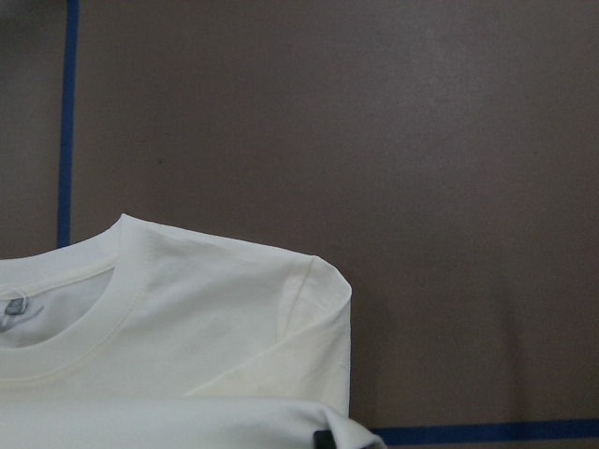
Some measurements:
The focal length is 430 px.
Where along the depth axis is the spot at pixel column 9, row 262, counting from the camera? (Unit: m) Answer in JSON. Answer: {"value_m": 0.303}
I'd like to know the distance between the spot at pixel column 485, row 155 and the spot at pixel column 77, row 147. (Unit: m) Answer in JSON. Answer: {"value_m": 0.284}
Guess how far the spot at pixel column 176, row 377 is from the lens. (Unit: m) Answer in JSON. Answer: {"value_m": 0.271}
which one closer to camera, the spot at pixel column 196, row 16 or the spot at pixel column 170, row 323? Answer in JSON. Answer: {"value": "spot at pixel column 170, row 323"}
Q: distance between the spot at pixel column 9, row 262 and the spot at pixel column 196, row 16? (Unit: m) Answer in JSON. Answer: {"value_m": 0.223}
